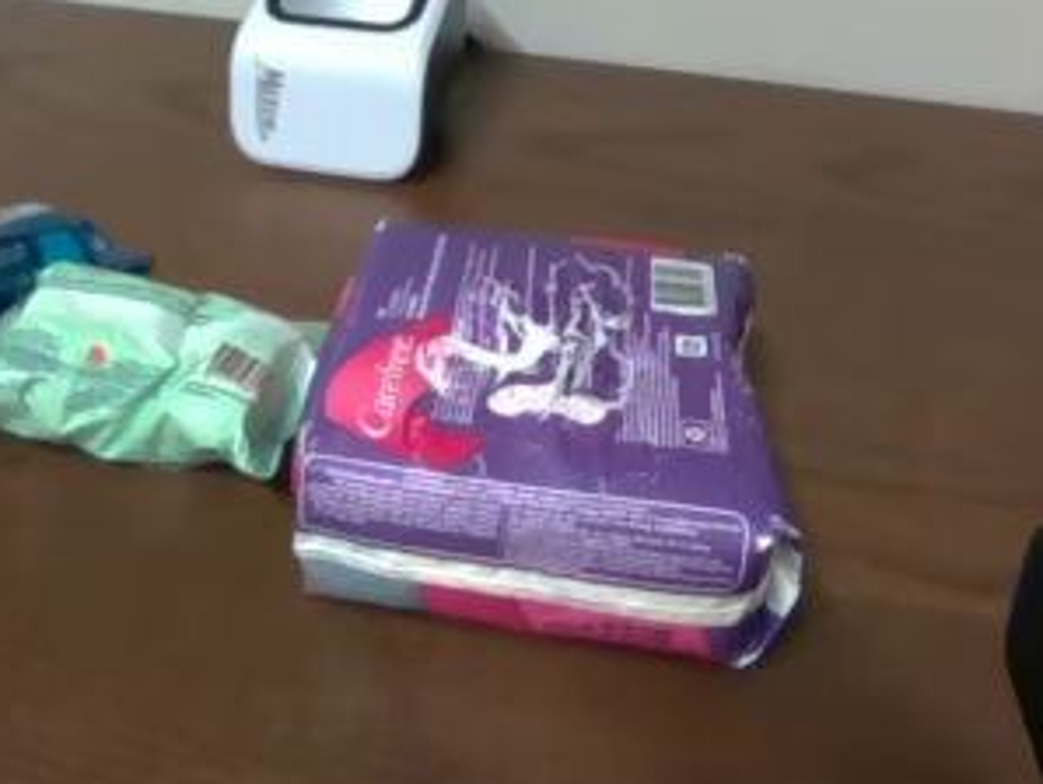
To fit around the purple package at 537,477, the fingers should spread 5 inches.
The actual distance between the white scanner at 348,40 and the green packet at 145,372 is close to 8 inches.
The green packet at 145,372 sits 13 inches from the camera.
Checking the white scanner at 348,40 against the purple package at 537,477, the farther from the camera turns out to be the white scanner.
